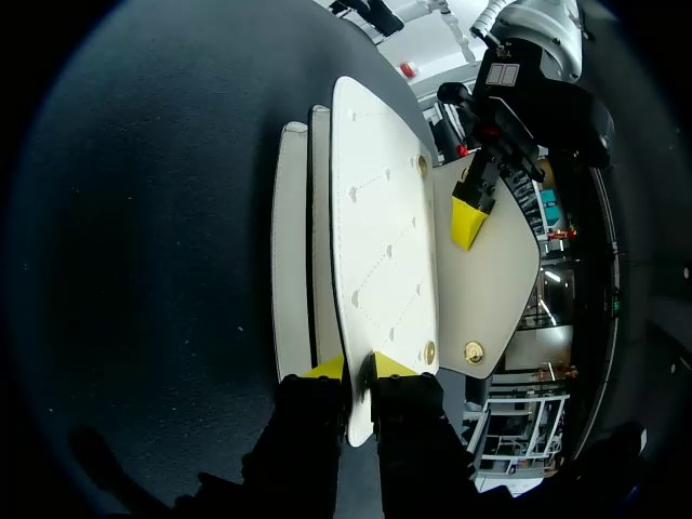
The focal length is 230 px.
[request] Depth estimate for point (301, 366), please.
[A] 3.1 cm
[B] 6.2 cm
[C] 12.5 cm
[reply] [C] 12.5 cm
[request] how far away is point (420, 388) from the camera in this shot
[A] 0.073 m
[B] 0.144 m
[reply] [A] 0.073 m
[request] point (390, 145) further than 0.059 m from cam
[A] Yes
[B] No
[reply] [A] Yes
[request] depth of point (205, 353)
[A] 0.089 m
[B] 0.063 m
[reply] [A] 0.089 m
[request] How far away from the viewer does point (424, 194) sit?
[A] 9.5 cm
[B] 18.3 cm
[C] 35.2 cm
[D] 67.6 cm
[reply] [B] 18.3 cm
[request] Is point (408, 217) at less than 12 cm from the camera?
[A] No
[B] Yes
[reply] [A] No
